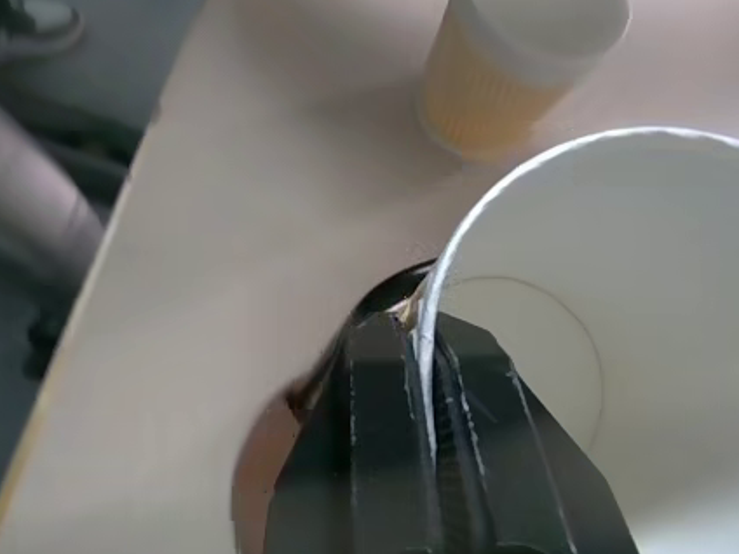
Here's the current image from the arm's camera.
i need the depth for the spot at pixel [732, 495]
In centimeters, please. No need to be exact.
12 cm
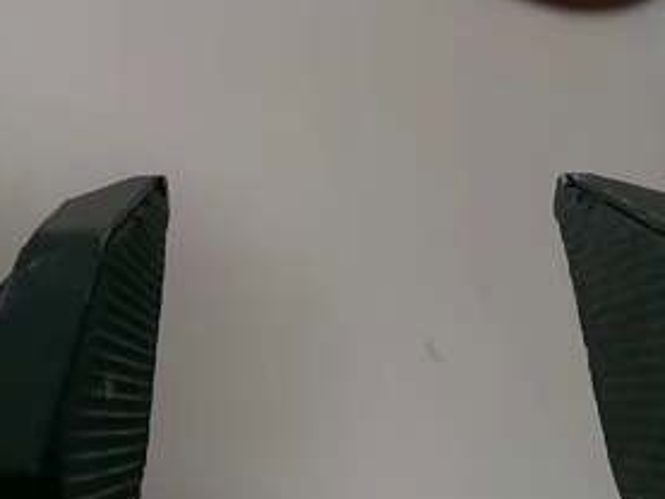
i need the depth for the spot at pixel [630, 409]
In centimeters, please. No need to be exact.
9 cm
